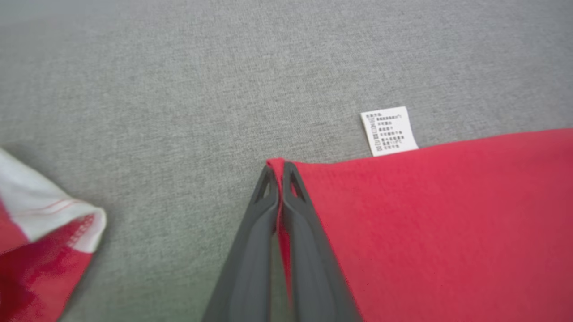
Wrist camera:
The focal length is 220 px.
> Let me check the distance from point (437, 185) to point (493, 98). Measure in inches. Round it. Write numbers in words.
three inches
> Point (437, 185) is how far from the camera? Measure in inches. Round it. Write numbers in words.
four inches
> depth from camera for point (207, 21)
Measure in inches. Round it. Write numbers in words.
six inches
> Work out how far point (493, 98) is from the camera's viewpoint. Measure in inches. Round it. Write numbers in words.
five inches
